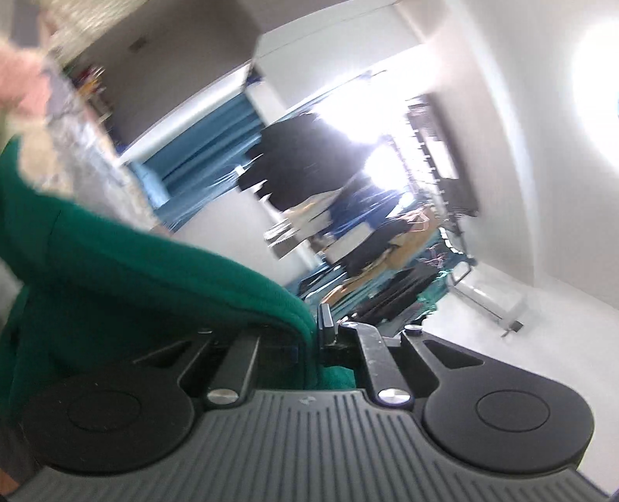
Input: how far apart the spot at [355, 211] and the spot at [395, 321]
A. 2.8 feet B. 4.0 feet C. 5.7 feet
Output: A.
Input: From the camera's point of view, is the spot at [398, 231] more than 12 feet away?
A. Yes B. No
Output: B.
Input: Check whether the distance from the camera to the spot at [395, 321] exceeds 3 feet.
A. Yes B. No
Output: A.
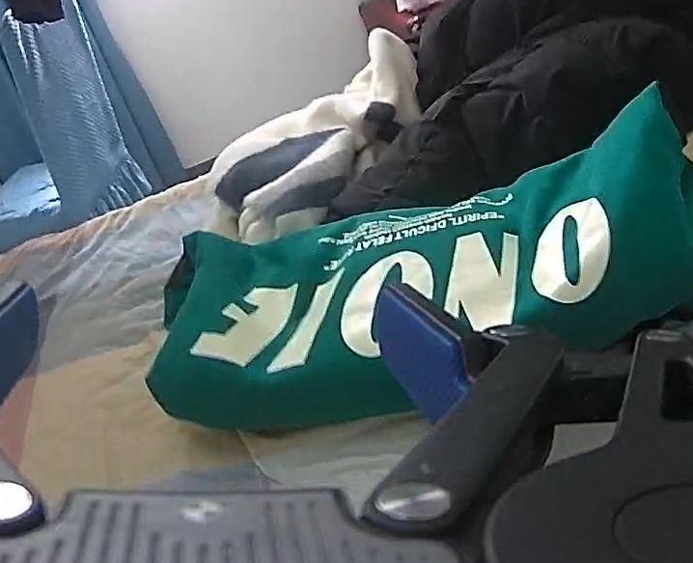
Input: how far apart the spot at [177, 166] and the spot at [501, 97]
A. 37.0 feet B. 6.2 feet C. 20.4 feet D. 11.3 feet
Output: B.
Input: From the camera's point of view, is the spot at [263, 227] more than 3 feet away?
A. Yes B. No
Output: B.
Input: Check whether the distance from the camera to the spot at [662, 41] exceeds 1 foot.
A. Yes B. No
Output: A.
